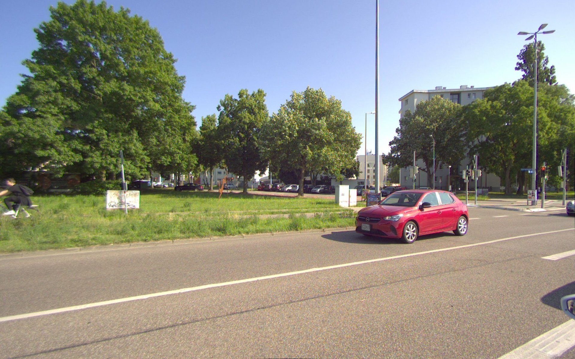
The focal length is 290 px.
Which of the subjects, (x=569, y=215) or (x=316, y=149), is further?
(x=316, y=149)

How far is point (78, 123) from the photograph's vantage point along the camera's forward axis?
94.0 ft

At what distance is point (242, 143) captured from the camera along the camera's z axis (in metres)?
37.6

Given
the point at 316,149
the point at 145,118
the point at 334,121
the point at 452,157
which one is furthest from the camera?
the point at 452,157

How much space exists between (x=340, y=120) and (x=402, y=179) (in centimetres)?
5053

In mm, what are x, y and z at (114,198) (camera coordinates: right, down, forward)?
(-8847, 798, 14902)

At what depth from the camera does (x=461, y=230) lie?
984 cm

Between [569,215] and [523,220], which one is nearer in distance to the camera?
[523,220]

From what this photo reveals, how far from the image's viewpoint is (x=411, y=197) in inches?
416

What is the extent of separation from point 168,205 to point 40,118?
774 inches

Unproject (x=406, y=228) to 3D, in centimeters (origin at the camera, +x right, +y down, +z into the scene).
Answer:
(333, 128, 842)

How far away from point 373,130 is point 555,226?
7.55m

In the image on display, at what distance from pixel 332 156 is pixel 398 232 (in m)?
19.6

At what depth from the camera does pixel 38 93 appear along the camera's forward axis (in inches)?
1078

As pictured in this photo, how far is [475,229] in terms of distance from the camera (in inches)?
398

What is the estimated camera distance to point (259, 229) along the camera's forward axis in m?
9.31

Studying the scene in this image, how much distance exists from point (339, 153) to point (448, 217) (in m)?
21.6

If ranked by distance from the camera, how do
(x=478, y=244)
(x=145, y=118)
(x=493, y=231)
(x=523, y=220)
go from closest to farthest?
(x=478, y=244)
(x=493, y=231)
(x=523, y=220)
(x=145, y=118)

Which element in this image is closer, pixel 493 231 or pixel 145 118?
pixel 493 231

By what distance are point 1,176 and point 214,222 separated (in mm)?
39112

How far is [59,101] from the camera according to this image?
2987 centimetres

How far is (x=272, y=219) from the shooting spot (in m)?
11.2

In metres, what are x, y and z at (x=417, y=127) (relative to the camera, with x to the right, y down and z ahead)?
(26.52, -10.80, 61.23)
